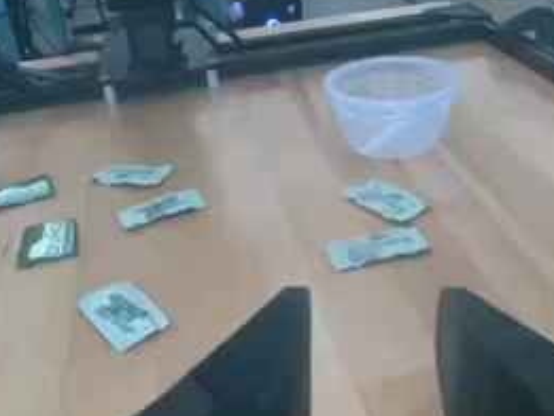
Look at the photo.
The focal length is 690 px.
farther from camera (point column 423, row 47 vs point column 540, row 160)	point column 423, row 47
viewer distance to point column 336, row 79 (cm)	56.0
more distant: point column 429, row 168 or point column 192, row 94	point column 192, row 94
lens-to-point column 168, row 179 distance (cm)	55.1
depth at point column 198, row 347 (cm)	36.7
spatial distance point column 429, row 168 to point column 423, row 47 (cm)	31.2
